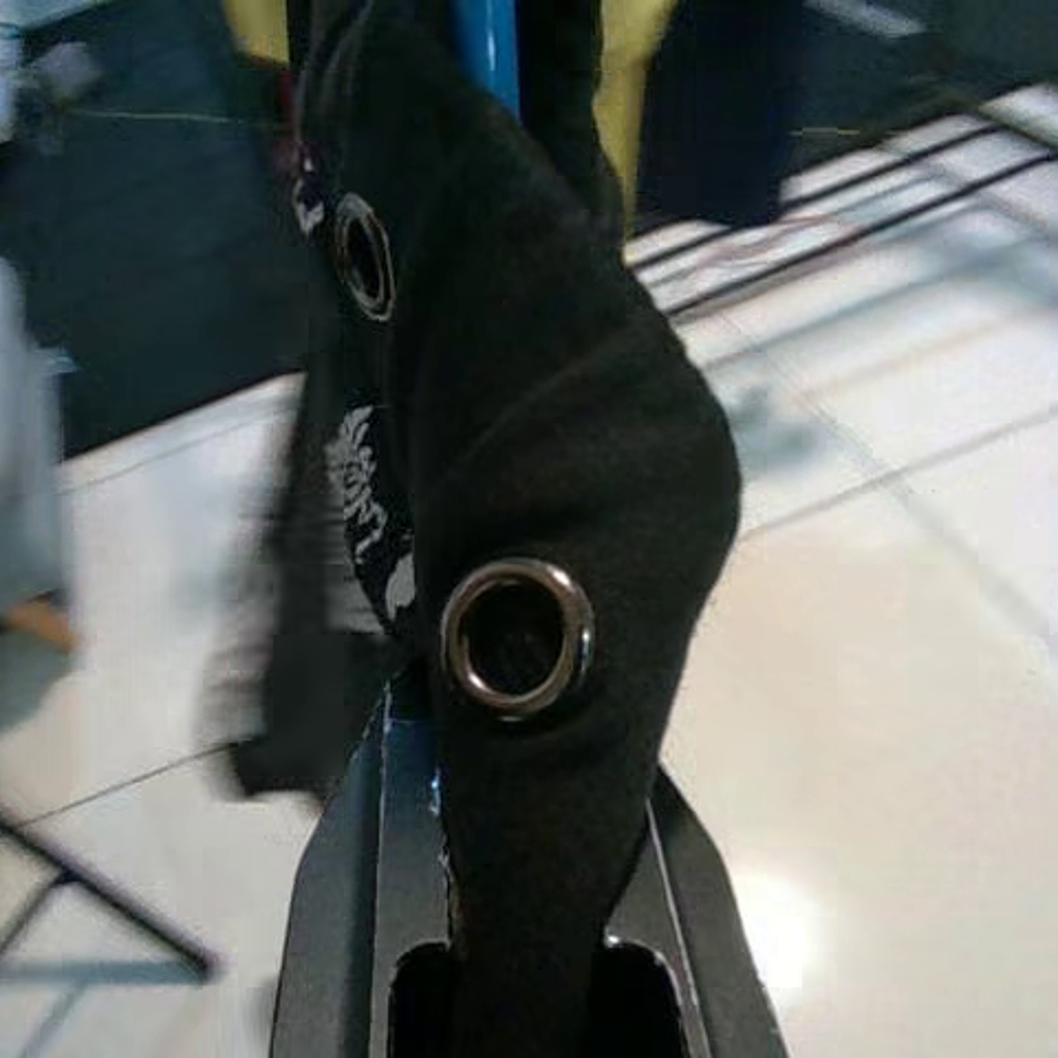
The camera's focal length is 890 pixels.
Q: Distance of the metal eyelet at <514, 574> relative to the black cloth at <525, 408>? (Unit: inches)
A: roughly 0.5 inches
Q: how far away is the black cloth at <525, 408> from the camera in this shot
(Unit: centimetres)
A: Around 6.8 centimetres.
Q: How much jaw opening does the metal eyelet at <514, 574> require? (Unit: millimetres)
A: Just about 12 millimetres.
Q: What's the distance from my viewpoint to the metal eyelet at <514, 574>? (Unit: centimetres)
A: Roughly 6.5 centimetres.
